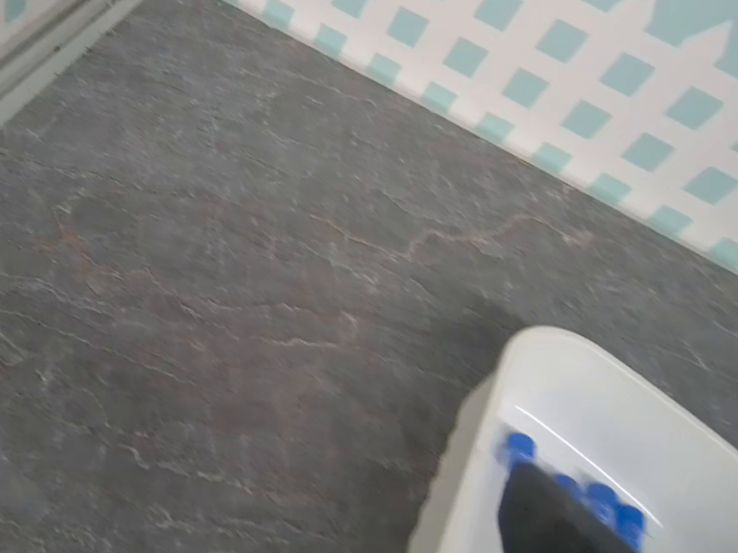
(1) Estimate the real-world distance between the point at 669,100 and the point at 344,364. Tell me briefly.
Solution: Straight line: 0.383 metres.
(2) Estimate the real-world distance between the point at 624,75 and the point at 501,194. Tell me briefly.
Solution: Straight line: 0.146 metres.
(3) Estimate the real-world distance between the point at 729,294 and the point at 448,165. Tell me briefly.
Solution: Straight line: 0.255 metres.
